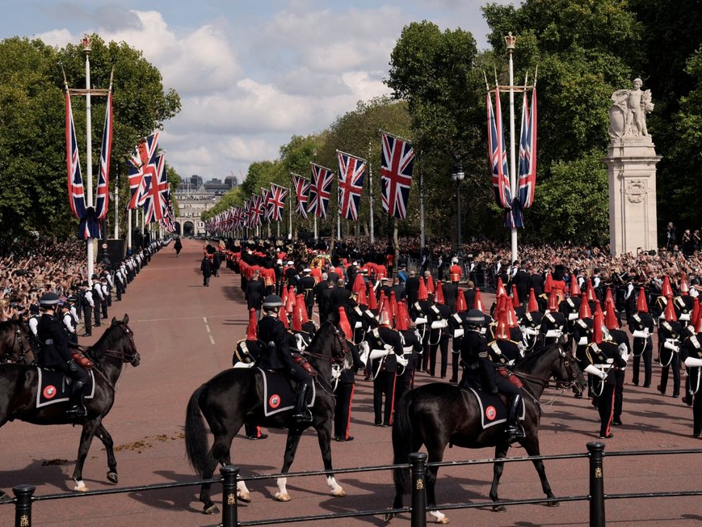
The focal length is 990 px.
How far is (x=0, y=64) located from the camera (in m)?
68.3

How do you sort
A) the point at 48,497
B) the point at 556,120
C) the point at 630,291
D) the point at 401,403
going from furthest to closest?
the point at 556,120 → the point at 630,291 → the point at 401,403 → the point at 48,497

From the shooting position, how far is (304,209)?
59.7 metres

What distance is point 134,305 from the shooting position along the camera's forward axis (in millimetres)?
39588

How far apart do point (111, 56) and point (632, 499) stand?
64.4 meters

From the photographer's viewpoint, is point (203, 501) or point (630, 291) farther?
point (630, 291)

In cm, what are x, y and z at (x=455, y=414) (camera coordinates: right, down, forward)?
(117, 169, 1110)

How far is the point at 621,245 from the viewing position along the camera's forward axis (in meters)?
37.5

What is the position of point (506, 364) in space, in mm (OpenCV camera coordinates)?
(2015, 1307, 12900)

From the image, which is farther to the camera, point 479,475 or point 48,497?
point 479,475

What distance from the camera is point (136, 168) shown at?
4710 centimetres

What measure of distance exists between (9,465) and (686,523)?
351 inches

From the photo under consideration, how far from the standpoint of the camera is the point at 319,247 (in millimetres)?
54171

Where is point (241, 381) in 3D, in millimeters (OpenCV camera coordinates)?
(-1305, 1416, 11845)

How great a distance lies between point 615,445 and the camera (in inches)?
567

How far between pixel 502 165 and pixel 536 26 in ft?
53.8

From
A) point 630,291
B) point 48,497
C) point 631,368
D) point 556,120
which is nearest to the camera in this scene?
point 48,497

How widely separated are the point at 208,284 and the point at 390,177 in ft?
43.2

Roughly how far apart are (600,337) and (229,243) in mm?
54978

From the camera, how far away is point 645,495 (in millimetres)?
8695

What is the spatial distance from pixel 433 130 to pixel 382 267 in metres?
19.9

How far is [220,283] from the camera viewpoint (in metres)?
50.6

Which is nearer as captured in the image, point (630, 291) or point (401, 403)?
point (401, 403)
